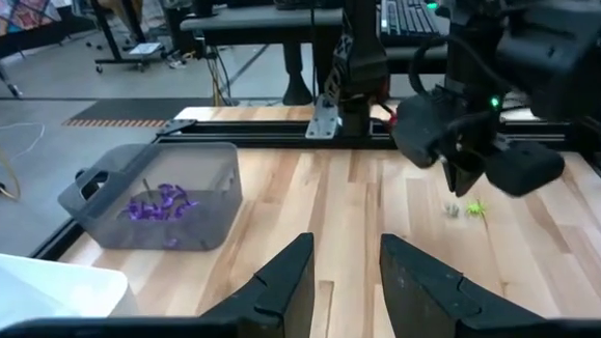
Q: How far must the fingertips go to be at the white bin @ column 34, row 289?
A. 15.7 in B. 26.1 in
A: A
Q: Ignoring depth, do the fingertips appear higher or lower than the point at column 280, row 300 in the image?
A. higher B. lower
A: A
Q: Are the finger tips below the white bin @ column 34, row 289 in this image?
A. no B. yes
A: A
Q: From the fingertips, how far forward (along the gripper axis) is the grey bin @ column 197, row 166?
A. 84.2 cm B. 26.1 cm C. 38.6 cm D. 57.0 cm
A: C
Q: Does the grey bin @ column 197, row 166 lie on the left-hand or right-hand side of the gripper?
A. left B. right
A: A
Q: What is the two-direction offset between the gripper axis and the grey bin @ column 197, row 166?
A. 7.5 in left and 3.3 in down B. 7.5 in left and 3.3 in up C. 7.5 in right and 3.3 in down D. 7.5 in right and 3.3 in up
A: A
